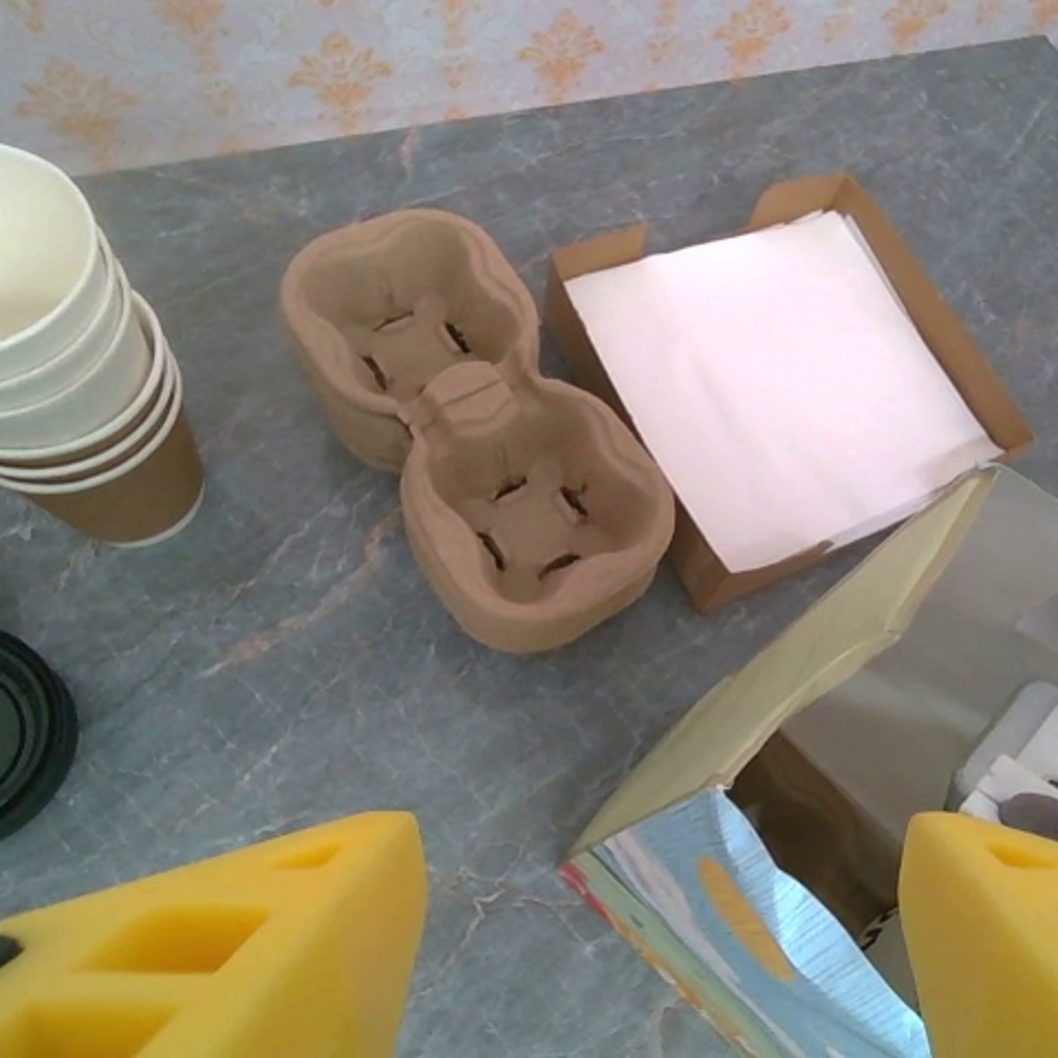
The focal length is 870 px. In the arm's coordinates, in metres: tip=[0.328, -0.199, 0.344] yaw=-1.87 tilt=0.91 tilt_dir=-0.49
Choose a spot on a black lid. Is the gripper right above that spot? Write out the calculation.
Black lid: pixel (16, 721)
Where the gripper would land: (498, 915)
Error right in the picture ≈ -0.202 m
Error up in the picture ≈ 0.071 m
Picture right, in the arm's axes = (cos(yaw), sin(yaw)) = (cos(-1.87), sin(-1.87)) = (-0.295, -0.956)
Picture up, in the arm's axes = (-sin(yaw), cos(yaw)) = (0.956, -0.295)
Move = error right · picture right + error up · picture up = -0.202 · (-0.295, -0.956) + 0.071 · (0.956, -0.295) = (0.127, 0.172) m
Goal = tip + move = (0.328, -0.199) + (0.127, 0.172) = (0.455, -0.027) m
Length of the move = √(0.127² + 0.172²) = 0.214 m
Lined up (within 0.02 m)? 0.214 ≥ 0.02, so no
